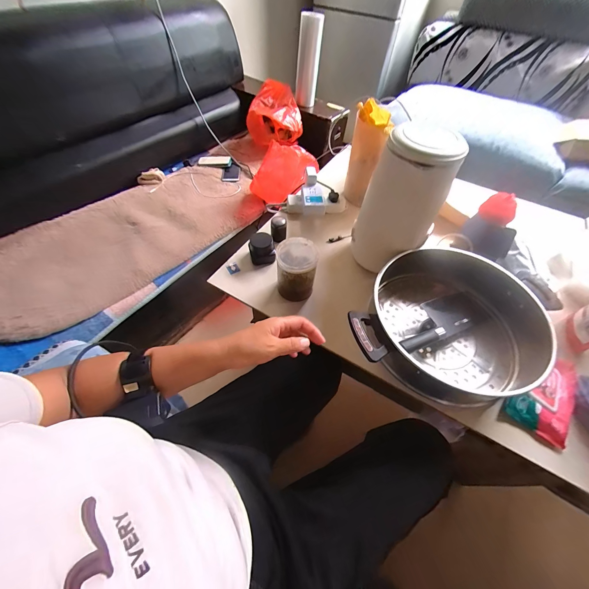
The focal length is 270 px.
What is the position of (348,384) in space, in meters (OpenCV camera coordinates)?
(0.171, 0.281, 0.843)

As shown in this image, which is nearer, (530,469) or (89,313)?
(530,469)

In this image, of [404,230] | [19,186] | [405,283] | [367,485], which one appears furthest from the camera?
[19,186]

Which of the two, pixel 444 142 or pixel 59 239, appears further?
pixel 59 239

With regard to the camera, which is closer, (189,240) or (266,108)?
(189,240)

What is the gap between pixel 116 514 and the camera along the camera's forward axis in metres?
0.206

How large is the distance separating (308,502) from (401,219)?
533mm

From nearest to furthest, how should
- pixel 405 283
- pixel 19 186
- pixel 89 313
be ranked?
pixel 405 283 < pixel 89 313 < pixel 19 186

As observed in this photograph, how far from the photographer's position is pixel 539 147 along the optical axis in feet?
4.352

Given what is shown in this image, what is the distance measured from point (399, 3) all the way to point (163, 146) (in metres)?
1.728

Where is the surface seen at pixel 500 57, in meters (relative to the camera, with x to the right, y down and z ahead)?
(1.258, -1.445, 1.638)

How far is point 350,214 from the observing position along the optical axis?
80.2 centimetres

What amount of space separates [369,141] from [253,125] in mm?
821

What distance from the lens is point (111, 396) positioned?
338mm

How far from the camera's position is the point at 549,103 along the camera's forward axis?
5.269 feet

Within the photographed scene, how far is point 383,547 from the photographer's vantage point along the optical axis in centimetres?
36.5

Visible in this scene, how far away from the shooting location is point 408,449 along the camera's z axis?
442mm

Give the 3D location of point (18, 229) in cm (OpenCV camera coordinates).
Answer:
(-89.8, -21.0, 87.4)

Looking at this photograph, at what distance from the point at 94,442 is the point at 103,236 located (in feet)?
3.022

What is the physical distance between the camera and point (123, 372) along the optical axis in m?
0.343

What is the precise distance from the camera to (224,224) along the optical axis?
1.003 metres

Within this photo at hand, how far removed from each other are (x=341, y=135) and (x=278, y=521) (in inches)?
60.68

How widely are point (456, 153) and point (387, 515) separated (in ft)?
1.871
